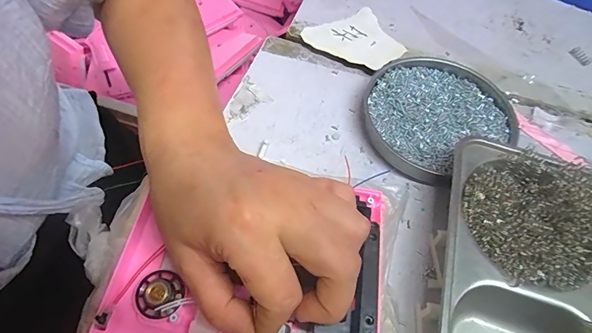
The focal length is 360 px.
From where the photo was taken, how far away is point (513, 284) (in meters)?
0.230

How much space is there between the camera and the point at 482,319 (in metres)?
0.244

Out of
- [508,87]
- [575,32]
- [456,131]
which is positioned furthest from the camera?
[575,32]

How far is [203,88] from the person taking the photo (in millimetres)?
249

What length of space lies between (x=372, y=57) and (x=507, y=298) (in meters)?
0.257

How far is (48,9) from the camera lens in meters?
0.233

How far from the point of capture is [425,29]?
0.420 meters

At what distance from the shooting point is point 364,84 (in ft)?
1.228

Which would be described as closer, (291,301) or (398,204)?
(291,301)

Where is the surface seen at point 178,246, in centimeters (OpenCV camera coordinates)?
(-6.1, 4.2, 18.5)

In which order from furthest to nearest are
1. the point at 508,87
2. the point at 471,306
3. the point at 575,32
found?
the point at 575,32 → the point at 508,87 → the point at 471,306

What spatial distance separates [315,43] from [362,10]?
8.8 cm

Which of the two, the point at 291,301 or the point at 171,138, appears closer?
the point at 291,301

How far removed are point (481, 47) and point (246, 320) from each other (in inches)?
15.23

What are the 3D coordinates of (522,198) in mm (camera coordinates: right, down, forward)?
(166, 24, 263)

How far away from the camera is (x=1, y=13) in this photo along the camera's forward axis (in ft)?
0.672

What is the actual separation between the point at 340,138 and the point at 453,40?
198 mm

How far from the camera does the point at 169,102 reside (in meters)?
0.222

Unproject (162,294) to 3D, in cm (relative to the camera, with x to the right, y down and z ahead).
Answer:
(-8.0, 7.7, 21.5)

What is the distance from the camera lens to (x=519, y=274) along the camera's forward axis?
0.769ft

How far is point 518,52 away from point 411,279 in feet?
0.992

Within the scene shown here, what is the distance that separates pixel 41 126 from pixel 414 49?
35.4 centimetres

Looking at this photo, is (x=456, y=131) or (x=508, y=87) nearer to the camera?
(x=456, y=131)
